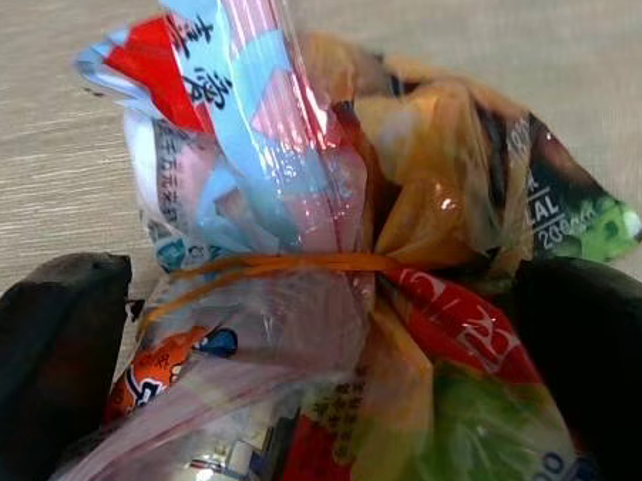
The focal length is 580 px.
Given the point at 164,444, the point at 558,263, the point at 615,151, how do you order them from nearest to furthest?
the point at 164,444, the point at 558,263, the point at 615,151

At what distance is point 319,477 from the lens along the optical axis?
6.5cm

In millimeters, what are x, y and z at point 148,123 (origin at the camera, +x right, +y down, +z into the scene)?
(-27, -19, 89)

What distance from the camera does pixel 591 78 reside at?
0.139 metres

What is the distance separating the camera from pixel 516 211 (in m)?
0.095

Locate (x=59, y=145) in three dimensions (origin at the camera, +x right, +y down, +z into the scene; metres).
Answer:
(-0.076, -0.028, 0.161)

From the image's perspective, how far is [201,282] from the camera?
0.087m

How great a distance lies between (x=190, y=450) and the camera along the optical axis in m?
0.064

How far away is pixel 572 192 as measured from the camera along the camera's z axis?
100 millimetres

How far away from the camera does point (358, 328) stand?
77mm

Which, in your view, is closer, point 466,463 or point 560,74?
point 466,463

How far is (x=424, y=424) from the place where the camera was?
66 millimetres

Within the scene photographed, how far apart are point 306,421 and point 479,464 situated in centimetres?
1.9

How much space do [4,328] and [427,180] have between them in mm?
61

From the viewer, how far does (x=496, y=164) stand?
9.3cm

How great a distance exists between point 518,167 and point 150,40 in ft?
0.199

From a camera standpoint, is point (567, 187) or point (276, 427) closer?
point (276, 427)

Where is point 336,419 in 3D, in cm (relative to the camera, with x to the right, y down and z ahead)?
(0.2, 2.1, 6.9)

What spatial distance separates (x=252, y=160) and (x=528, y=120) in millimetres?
47

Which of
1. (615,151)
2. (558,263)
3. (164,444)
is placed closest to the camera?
(164,444)

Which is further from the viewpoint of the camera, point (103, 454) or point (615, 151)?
point (615, 151)

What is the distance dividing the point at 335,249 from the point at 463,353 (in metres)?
0.024
